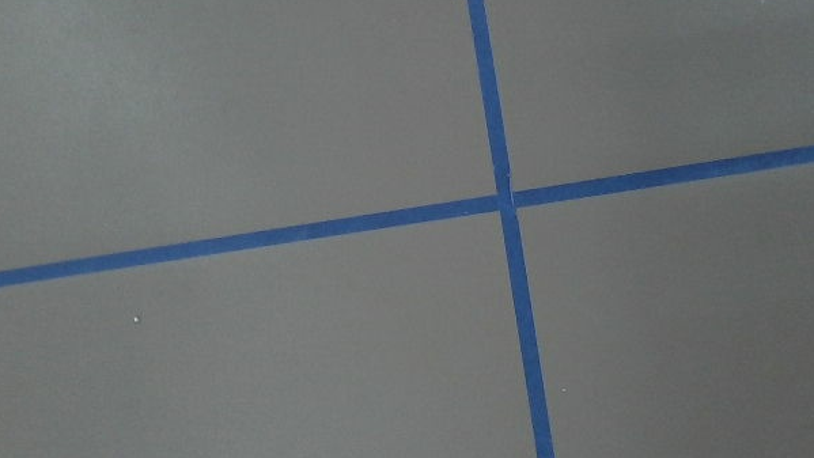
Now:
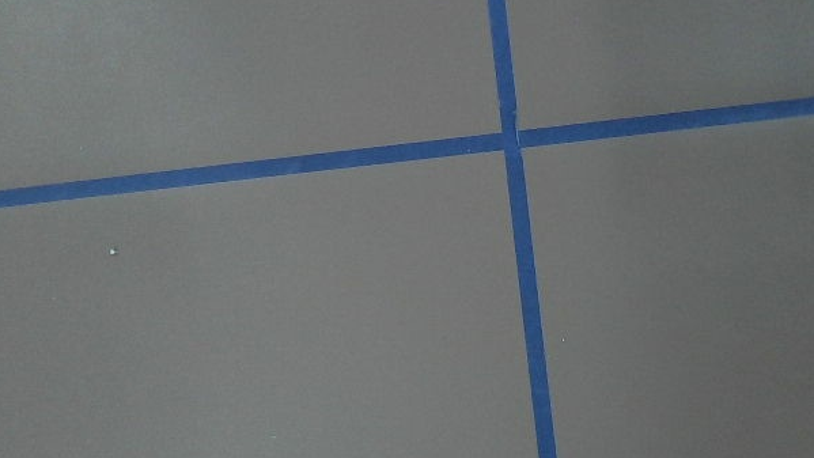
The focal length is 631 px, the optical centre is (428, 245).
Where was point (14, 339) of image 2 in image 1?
[46, 406]
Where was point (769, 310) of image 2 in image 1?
[767, 357]
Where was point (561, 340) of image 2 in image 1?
[564, 392]
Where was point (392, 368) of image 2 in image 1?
[401, 425]
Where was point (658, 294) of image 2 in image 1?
[656, 344]
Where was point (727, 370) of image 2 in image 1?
[729, 417]
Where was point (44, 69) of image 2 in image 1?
[70, 154]
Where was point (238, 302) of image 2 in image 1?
[253, 365]
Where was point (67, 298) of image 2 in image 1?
[94, 366]
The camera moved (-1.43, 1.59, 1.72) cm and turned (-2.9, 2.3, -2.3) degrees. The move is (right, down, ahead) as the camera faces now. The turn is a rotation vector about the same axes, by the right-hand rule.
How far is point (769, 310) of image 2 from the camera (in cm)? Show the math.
In image 1: (767, 357)
Lens distortion: small
Corrected for the turn = (767, 357) rotated by (2.9, -2.3, 2.3) degrees = (729, 335)
Parallax in x = 729 - 769 = -40 px
Pixels from centre = 729 - 428 = 301 px
Depth = (focal length · move right - pixels from centre · move ahead) / parallax = (631 · (-1.43) - 301 · 1.72) / (-40) = (-902.33 - 517.72) / (-40) = -1420.05 / (-40) = 35.5 cm
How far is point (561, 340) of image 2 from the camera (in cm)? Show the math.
In image 1: (564, 392)
Lens distortion: small
Corrected for the turn = (564, 392) rotated by (2.9, -2.3, 2.3) degrees = (531, 362)
Parallax in x = 531 - 561 = -30 px
Pixels from centre = 531 - 428 = 103 px
Depth = (focal length · move right - pixels from centre · move ahead) / parallax = (631 · (-1.43) - 103 · 1.72) / (-30) = (-902.33 - 177.16) / (-30) = -1079.49 / (-30) = 36.0 cm
